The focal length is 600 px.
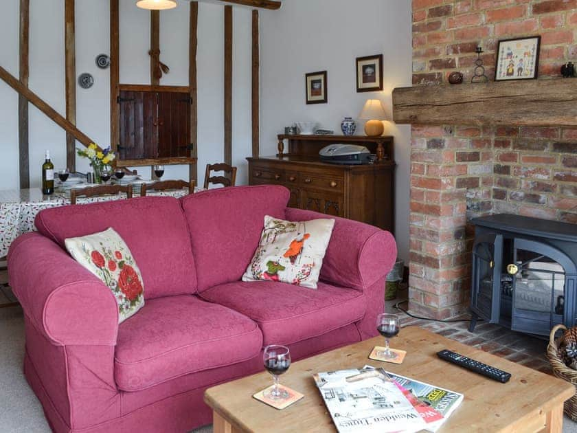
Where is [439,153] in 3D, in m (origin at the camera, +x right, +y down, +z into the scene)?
(0.96, -0.40, 3.83)

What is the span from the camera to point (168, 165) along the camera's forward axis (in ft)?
21.6

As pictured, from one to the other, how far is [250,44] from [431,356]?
17.2 ft

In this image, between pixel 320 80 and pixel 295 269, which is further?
pixel 320 80

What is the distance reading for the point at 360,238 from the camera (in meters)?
3.14

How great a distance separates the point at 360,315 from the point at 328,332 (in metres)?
0.20

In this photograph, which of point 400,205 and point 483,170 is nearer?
point 483,170

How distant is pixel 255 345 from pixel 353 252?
79 cm

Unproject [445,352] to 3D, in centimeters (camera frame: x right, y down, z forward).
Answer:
(60, 52, 230)

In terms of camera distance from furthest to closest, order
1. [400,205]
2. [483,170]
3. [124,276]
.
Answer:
[400,205] > [483,170] > [124,276]

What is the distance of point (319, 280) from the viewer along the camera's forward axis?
130 inches

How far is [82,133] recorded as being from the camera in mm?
6027

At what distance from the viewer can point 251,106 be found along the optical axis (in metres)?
6.94

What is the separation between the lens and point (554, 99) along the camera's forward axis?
3.09 metres

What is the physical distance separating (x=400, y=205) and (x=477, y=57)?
67.7 inches

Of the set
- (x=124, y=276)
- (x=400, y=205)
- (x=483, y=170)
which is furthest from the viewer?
(x=400, y=205)

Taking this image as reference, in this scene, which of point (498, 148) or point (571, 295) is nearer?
point (571, 295)

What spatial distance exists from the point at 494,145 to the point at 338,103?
1964mm

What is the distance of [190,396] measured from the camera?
99.7 inches

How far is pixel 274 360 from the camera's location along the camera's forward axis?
189 centimetres

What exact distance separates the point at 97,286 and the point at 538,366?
2358 mm

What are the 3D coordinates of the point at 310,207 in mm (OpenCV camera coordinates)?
(195, -81, 5234)

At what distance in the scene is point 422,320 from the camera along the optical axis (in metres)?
3.98
